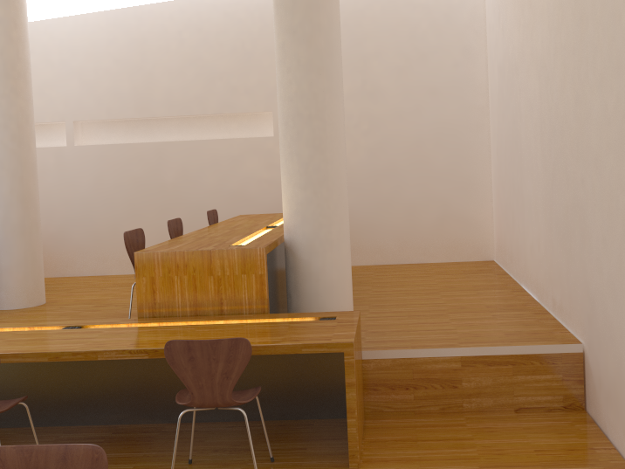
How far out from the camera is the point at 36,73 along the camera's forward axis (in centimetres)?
822

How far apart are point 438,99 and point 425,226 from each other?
1.32 meters

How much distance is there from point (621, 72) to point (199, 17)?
5.52 m

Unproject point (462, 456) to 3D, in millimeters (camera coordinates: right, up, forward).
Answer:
(725, -1070, 3763)

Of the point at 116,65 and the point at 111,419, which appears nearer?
the point at 111,419

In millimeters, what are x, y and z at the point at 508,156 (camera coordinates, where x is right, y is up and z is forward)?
(1718, 680, 6691)

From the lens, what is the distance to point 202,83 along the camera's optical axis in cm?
806

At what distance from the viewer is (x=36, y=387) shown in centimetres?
458

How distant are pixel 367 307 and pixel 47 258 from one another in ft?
13.8

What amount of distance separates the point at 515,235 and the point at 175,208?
141 inches

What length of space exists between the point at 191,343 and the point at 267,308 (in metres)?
1.05

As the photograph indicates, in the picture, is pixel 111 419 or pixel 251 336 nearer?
pixel 251 336

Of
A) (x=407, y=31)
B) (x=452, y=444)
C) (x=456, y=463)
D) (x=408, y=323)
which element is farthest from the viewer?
(x=407, y=31)

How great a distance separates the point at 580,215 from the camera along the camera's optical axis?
13.9ft

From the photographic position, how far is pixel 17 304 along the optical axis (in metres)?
6.48

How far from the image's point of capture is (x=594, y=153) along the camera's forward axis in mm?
3870

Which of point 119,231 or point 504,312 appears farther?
point 119,231

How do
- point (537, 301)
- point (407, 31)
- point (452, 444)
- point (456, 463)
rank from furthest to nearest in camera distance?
point (407, 31) > point (537, 301) > point (452, 444) > point (456, 463)

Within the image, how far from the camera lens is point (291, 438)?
4150mm

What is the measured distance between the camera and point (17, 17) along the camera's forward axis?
636 cm

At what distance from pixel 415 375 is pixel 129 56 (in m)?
5.20

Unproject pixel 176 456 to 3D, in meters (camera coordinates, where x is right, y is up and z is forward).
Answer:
(-0.68, -1.12, 4.00)

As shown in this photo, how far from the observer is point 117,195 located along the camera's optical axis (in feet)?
27.1
